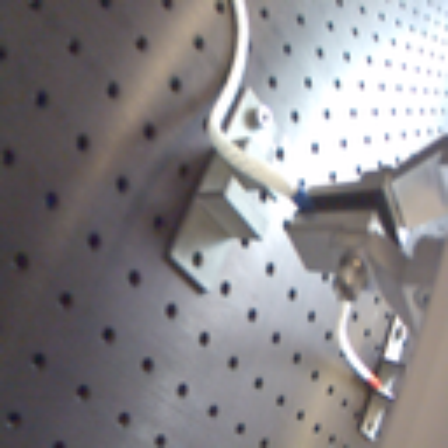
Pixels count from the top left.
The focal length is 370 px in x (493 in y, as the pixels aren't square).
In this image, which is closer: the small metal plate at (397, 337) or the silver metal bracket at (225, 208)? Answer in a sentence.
The silver metal bracket is in front.
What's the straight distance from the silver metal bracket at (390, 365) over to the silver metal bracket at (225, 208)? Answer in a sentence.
It comes to 22.4cm.
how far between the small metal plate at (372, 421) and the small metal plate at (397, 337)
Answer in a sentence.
That's roughly 6.8cm.
